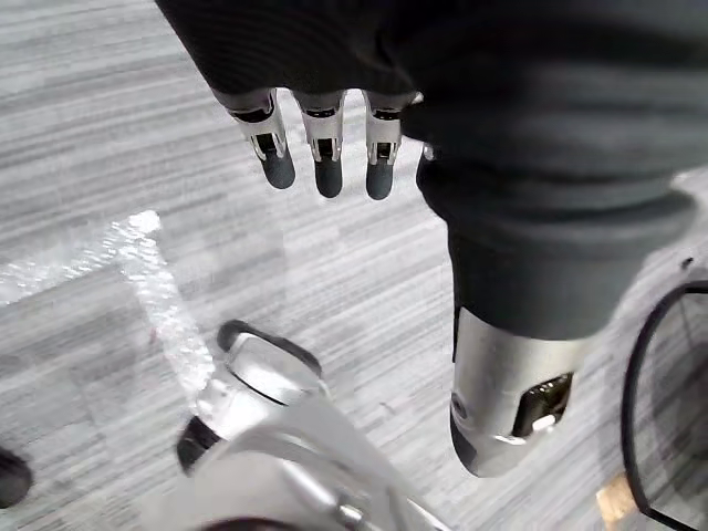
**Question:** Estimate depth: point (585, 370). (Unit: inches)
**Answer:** 30.8 inches

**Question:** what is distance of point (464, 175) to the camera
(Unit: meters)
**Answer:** 0.061 meters

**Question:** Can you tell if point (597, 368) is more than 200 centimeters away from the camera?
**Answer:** no

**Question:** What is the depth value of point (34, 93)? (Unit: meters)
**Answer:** 0.438 meters

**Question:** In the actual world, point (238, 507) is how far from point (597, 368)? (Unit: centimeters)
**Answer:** 87.8 centimeters

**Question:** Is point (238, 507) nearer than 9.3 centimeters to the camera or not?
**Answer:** no

